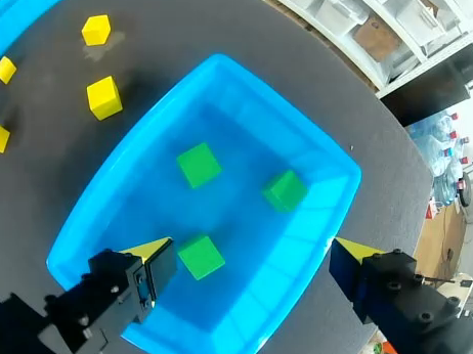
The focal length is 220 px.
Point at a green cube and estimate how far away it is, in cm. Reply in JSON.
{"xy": [200, 167], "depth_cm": 17.3}
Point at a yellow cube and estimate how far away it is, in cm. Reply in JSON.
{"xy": [104, 101], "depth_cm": 16.2}
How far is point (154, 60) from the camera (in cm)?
21.4
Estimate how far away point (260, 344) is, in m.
0.122
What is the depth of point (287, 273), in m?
0.162
